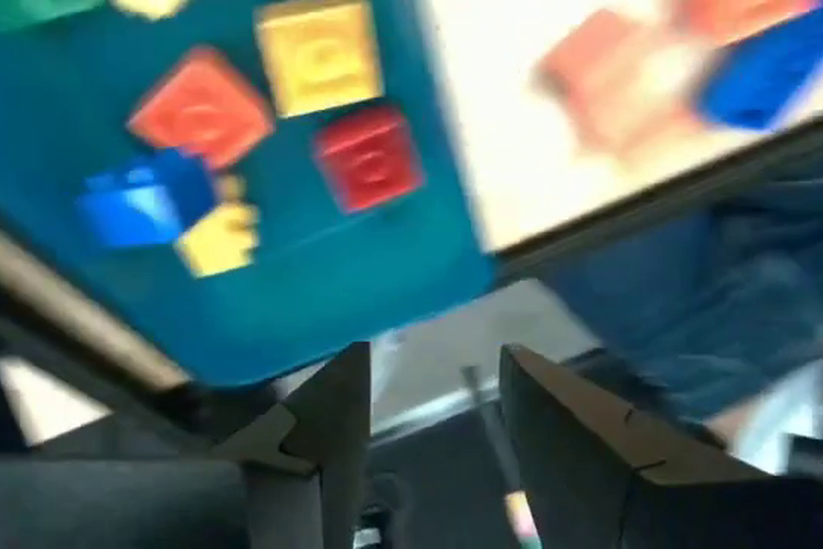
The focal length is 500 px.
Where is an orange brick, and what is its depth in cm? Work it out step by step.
Location: (201, 113)
Opposite edges: (178, 145), (243, 78)
Size in pixels = sqrt((243 - 178)^2 + (145 - 78)^2) = 93 px
Real size: about 3.3 cm
Distance = focal length * real size / size in pixels = 500 * 3.3 / 93 = 17.7 cm
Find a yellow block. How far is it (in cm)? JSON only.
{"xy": [317, 40], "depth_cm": 15.8}
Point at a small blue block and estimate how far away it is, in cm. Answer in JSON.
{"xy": [131, 214], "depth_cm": 16.4}
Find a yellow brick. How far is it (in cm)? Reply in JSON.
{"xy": [218, 241], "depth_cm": 19.7}
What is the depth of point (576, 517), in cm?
7.1
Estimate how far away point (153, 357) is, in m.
0.285
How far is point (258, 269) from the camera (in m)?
0.249
